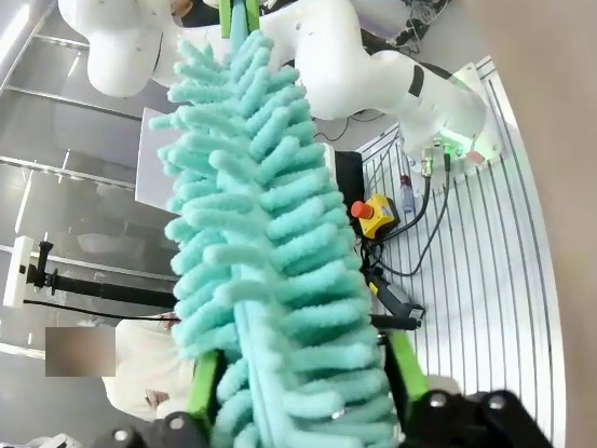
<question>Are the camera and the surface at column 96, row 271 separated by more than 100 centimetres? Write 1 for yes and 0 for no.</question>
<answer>1</answer>
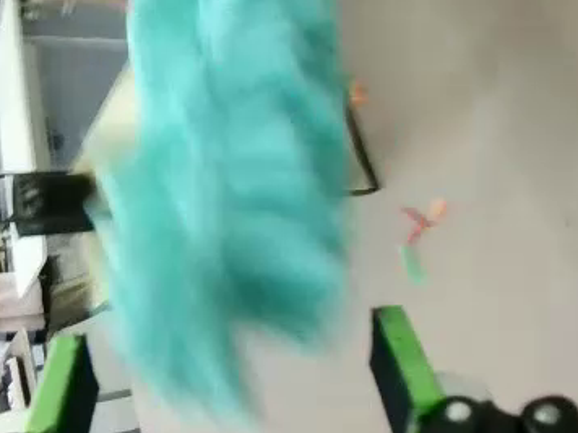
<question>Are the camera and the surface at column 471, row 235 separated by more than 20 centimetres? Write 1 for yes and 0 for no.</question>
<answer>1</answer>
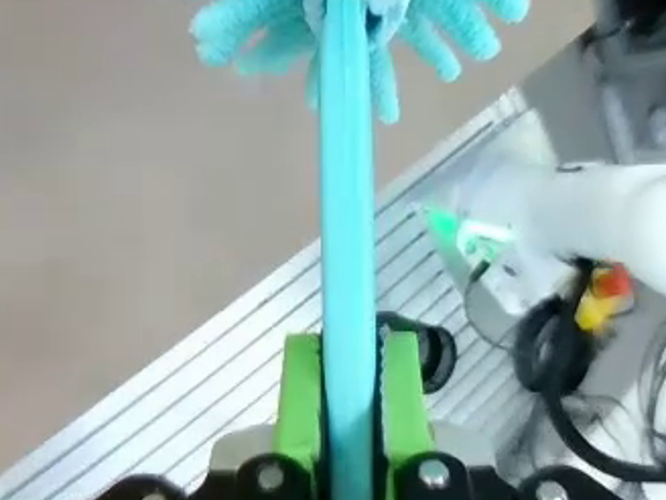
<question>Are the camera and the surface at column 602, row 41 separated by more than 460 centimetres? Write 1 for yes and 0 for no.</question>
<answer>0</answer>
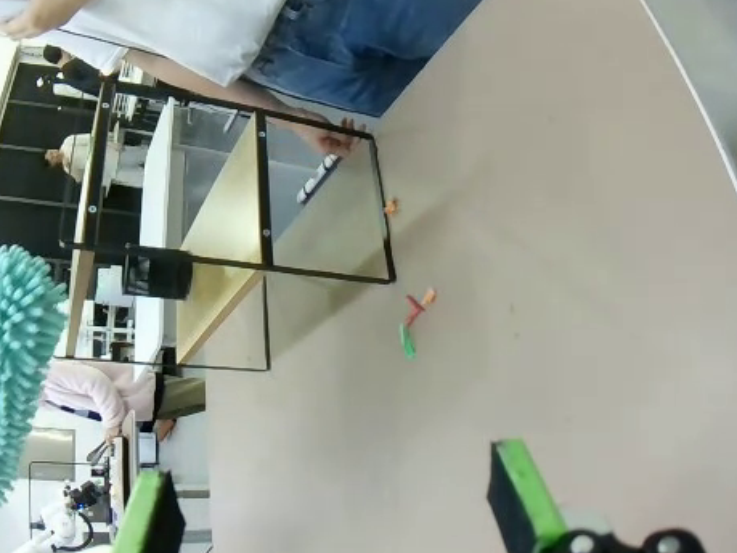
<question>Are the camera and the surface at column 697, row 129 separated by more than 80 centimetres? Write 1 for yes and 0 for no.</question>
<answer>0</answer>
